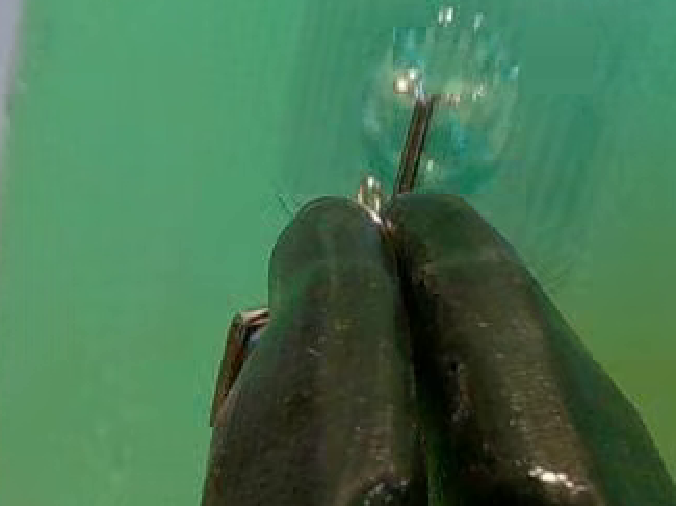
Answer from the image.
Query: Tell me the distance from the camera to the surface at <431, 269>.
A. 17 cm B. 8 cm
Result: B.
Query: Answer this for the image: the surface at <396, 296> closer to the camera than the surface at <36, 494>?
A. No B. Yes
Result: B.
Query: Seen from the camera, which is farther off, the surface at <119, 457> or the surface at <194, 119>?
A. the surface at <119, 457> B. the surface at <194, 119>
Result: A.
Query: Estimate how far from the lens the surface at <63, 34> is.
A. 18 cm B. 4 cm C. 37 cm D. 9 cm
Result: A.
